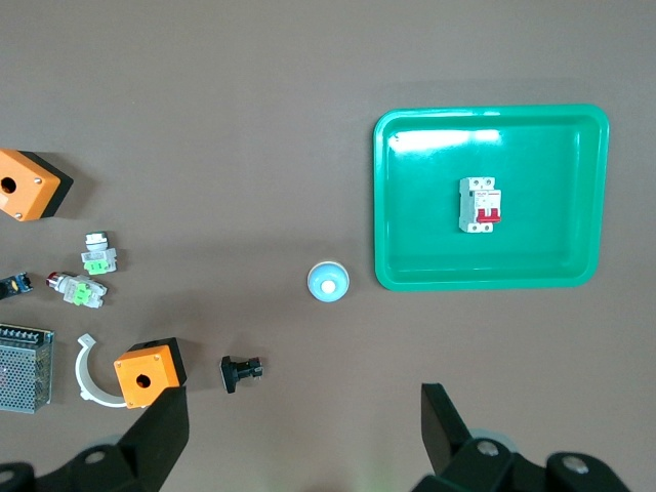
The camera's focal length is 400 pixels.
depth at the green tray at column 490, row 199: 53 cm.
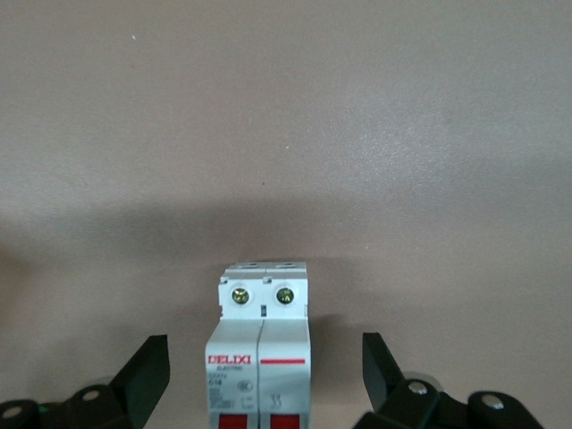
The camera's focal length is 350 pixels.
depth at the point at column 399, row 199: 17 cm.
